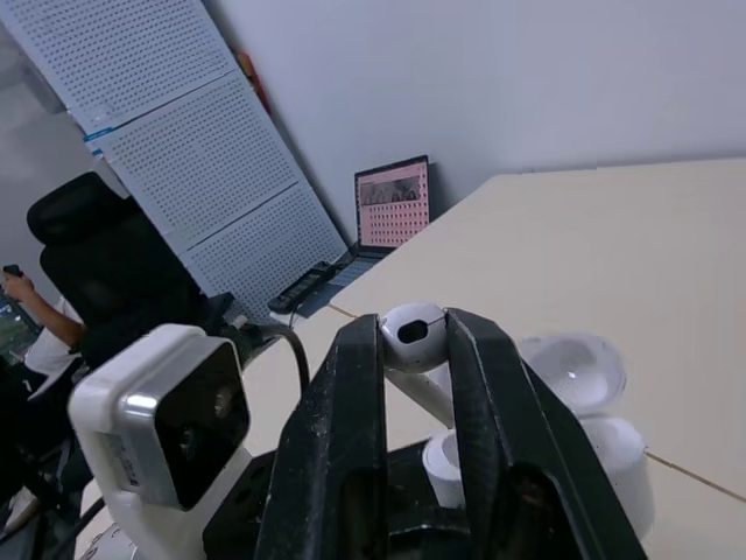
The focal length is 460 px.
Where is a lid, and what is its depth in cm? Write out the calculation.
Location: (578, 366)
Edge pixels: (552, 336), (612, 401)
Apparent span = sqrt((612 - 552)^2 + (401 - 336)^2) = 88 px
Physical span: about 2.0 cm
Distance from the camera = focal length * physical span / apparent span = 460 * 2.0 / 88 = 10.5 cm
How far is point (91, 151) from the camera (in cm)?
115.6
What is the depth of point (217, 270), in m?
1.32
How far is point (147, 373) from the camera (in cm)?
13.4
